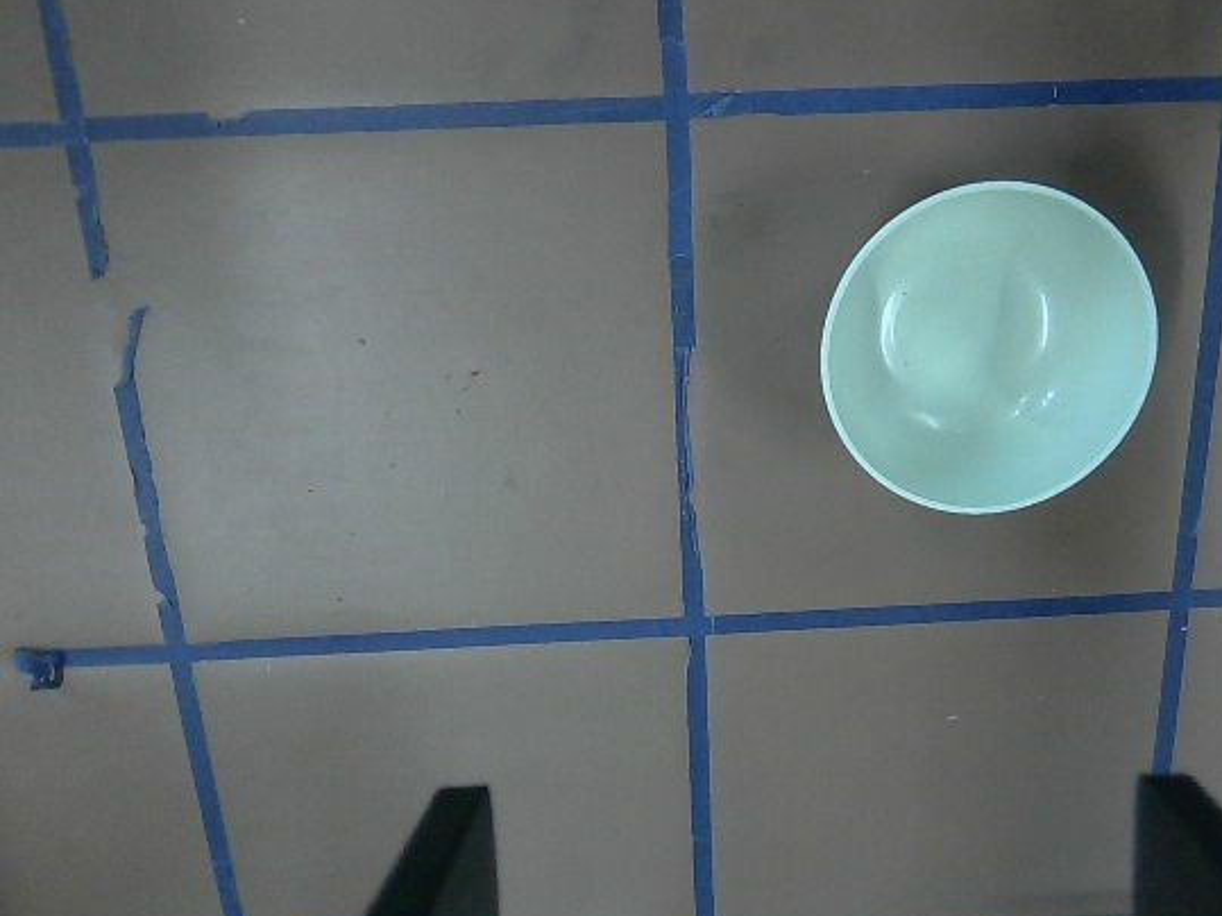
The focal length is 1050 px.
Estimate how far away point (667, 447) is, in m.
0.485
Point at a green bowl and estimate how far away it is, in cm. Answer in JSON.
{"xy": [989, 338], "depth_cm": 46.9}
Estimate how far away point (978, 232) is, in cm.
44.6
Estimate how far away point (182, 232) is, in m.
0.446
